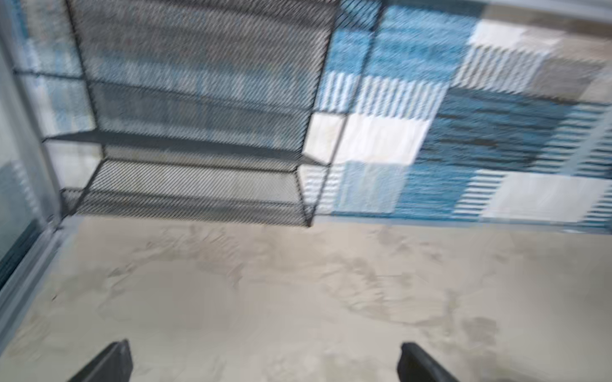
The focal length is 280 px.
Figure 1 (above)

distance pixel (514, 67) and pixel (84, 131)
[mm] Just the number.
675
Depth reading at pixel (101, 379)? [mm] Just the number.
72
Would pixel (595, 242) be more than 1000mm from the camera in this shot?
no
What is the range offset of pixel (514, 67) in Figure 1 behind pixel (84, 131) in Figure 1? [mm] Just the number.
112
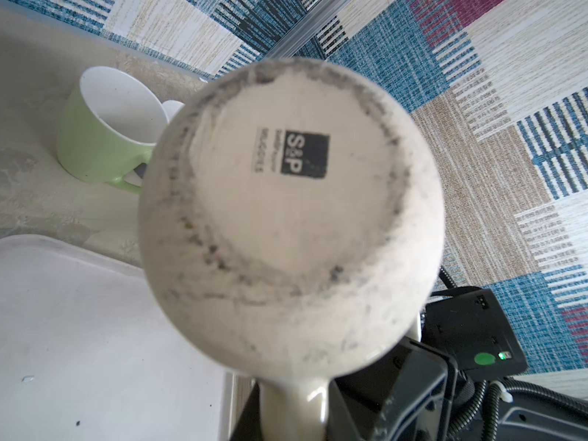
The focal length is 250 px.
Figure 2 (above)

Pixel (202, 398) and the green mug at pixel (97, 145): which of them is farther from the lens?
pixel (202, 398)
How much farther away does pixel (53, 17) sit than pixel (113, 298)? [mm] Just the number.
80
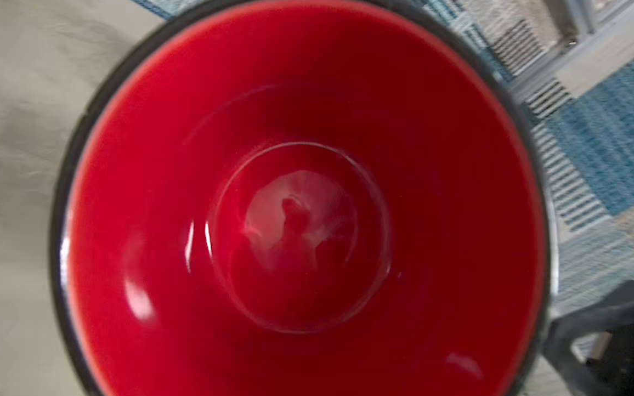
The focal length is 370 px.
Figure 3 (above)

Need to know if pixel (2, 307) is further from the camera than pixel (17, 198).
no
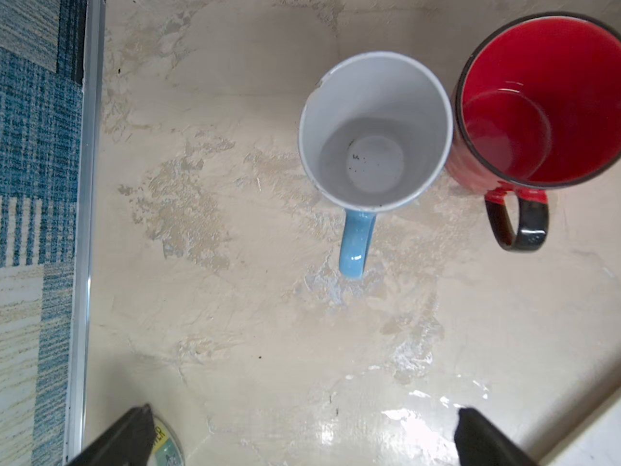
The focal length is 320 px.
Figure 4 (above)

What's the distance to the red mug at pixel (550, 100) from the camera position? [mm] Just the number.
229
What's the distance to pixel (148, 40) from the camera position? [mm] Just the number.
321
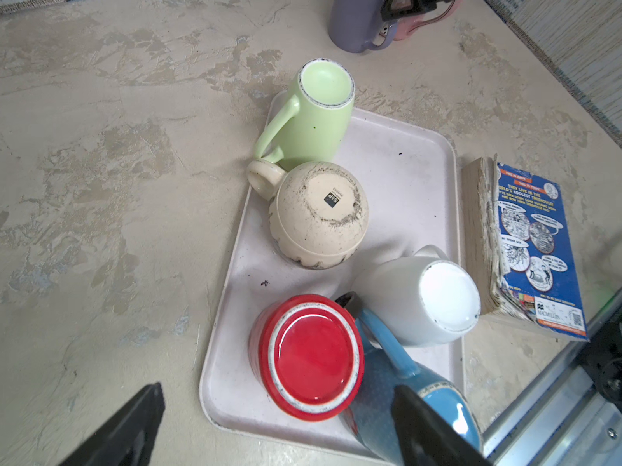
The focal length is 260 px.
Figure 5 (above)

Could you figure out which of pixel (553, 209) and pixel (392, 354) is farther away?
pixel (553, 209)
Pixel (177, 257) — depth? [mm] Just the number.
270
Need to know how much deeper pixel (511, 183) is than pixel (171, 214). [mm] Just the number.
106
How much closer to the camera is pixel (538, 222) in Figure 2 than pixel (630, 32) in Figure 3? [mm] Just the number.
219
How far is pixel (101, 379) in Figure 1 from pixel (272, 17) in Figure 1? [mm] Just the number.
374
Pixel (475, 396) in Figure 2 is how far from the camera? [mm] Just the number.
221
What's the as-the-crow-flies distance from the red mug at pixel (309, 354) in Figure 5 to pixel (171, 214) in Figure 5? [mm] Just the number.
206
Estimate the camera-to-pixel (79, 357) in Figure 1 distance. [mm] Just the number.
292
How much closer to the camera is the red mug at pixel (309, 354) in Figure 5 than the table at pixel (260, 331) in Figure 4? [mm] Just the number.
101
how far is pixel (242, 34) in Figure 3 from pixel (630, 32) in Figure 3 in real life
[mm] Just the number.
887
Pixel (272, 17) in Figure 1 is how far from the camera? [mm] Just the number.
345
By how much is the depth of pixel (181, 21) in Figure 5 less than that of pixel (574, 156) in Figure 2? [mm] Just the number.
85
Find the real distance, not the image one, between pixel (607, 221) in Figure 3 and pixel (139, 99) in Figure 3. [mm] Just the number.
798
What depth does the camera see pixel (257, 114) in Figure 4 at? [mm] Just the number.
296
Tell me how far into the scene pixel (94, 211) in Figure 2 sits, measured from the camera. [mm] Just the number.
282
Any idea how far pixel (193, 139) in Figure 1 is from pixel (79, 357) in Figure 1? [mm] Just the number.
293
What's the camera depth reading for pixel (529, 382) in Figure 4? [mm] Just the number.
252
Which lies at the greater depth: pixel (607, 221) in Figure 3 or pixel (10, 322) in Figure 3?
pixel (607, 221) in Figure 3
